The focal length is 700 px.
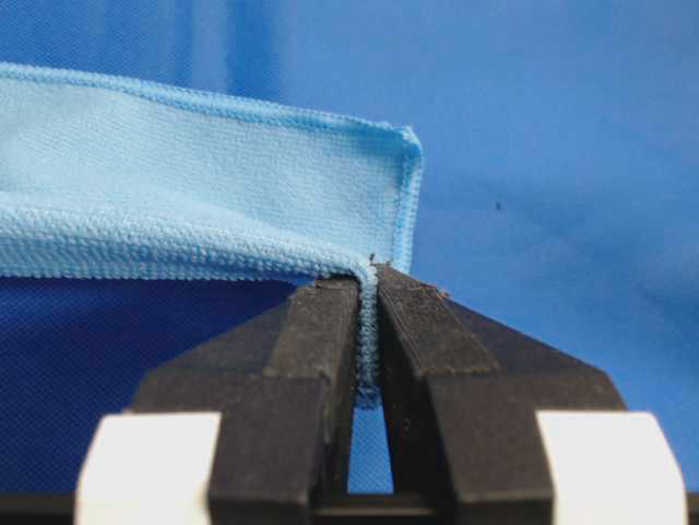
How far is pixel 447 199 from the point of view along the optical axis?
236mm

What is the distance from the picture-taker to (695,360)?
0.777 ft

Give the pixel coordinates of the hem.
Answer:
(246,108)

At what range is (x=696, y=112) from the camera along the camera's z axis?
276mm

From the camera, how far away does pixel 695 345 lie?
239 millimetres

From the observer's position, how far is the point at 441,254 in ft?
0.749

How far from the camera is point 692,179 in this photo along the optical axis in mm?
264

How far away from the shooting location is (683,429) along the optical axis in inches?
8.94

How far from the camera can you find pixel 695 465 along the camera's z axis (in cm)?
22.3
